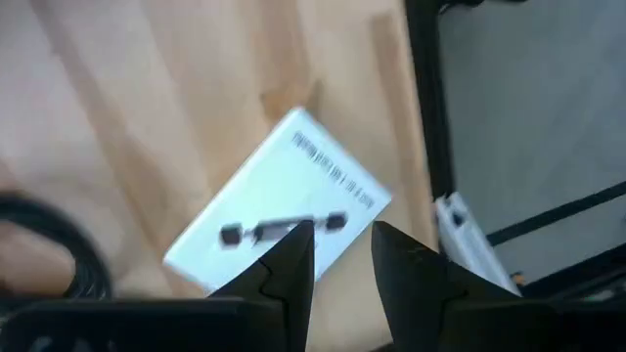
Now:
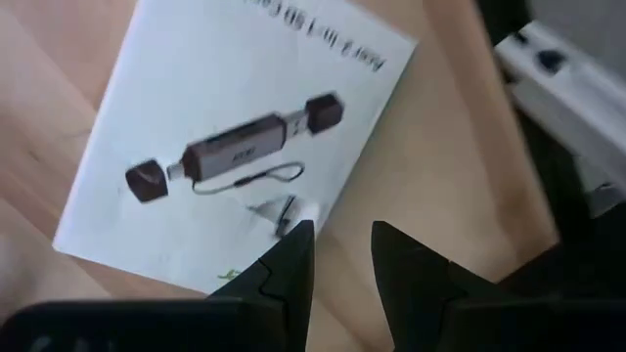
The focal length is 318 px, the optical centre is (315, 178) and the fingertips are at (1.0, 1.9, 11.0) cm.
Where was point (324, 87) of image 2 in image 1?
[339, 208]
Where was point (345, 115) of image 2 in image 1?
[346, 225]
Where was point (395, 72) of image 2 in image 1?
[378, 210]
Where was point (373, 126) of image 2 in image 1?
[358, 234]
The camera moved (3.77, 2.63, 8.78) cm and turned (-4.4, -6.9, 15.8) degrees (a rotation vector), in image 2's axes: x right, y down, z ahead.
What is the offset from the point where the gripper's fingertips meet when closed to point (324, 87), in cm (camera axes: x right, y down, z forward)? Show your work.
Match in image 1: (339, 208)
Lens distortion: small
Corrected for the turn = (339, 208) rotated by (4.4, 6.9, -15.8) degrees = (381, 171)
Shift in y = 171 - 87 = 84 px
Pixels from centre = 171 - 178 = -7 px
Depth = (focal length * move down - pixels from centre * move ahead) / shift = (318 * 2.63 - (-7) * 8.78) / 84 = (836.34 - (-61.46)) / 84 = 897.8 / 84 = 10.7 cm
Right of the camera = (x - centre x) * depth / focal length = (324 - 315) * 10.7 / 318 = 0.3 cm
Down from the camera = (y - centre y) * depth / focal length = (87 - 178) * 10.7 / 318 = -3.1 cm
From the fingertips = (right, down, depth) - fingertips = (0.3, -3.1, 10.7) - (1.0, 1.9, 11.0) = (-0.7, -5.0, -0.3) cm
Between the fingers? no
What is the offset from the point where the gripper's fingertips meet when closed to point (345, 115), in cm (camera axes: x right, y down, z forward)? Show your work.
Match in image 1: (346, 225)
Lens distortion: small
Corrected for the turn = (346, 225) rotated by (4.4, 6.9, -15.8) degrees = (393, 186)
Shift in y = 186 - 115 = 71 px
Pixels from centre = 186 - 178 = 8 px
Depth = (focal length * move down - pixels from centre * move ahead) / shift = (318 * 2.63 - 8 * 8.78) / 71 = (836.34 - 70.24) / 71 = 766.1 / 71 = 10.8 cm
Right of the camera = (x - centre x) * depth / focal length = (345 - 315) * 10.8 / 318 = 1.0 cm
Down from the camera = (y - centre y) * depth / focal length = (115 - 178) * 10.8 / 318 = -2.1 cm
From the fingertips = (right, down, depth) - fingertips = (1.0, -2.1, 10.8) - (1.0, 1.9, 11.0) = (0.0, -4.0, -0.2) cm
Between the fingers? no
